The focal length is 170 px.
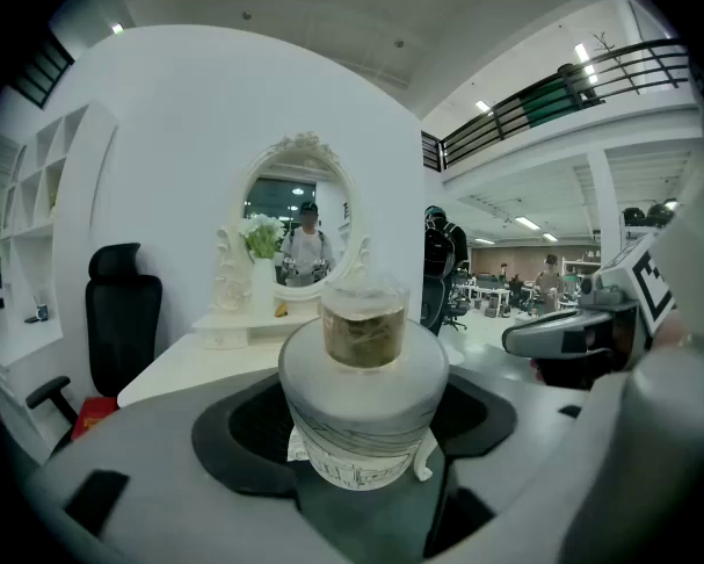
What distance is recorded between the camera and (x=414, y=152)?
861 mm

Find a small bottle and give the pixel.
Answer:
[363,384]

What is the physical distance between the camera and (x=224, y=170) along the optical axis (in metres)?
0.535

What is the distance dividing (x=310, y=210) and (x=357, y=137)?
1.484ft

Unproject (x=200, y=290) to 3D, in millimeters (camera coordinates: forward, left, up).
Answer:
(566, 594, -35)

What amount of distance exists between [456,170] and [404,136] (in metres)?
2.576

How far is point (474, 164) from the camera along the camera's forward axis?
211.3 cm

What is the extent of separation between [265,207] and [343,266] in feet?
1.339

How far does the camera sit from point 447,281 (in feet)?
4.508

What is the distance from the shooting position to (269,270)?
56.4cm

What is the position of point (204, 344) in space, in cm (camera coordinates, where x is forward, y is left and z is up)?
(47.1, 49.1, -20.7)

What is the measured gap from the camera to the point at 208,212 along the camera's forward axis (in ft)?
1.778

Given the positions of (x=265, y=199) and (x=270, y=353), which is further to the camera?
(x=265, y=199)

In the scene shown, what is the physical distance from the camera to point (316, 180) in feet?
2.270

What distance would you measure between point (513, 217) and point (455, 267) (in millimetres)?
3964

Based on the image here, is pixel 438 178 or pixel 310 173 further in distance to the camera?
pixel 438 178

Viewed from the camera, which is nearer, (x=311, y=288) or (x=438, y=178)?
(x=311, y=288)

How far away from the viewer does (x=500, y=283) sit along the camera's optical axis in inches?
169.89
